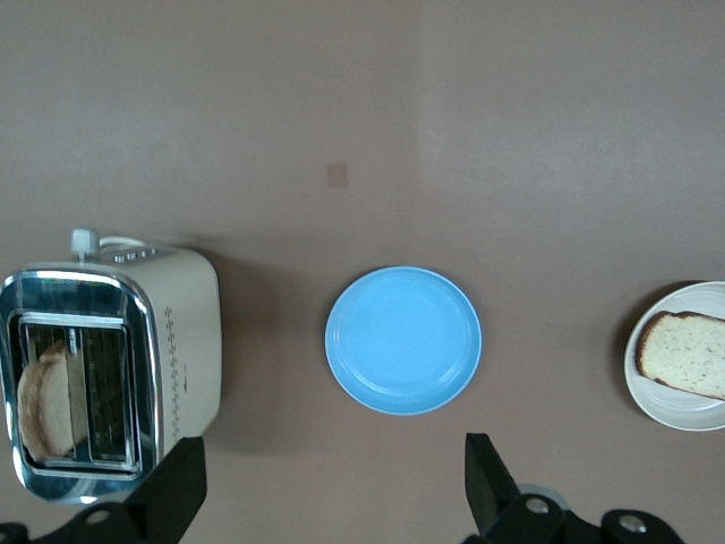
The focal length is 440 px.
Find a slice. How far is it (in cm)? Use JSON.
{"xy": [681, 346], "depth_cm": 55.2}
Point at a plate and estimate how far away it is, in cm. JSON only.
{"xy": [403, 337], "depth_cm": 57.4}
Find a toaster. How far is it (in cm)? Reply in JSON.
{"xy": [125, 312], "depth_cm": 40.0}
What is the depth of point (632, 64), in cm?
51.0
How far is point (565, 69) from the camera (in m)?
0.51
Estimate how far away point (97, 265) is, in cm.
40.8
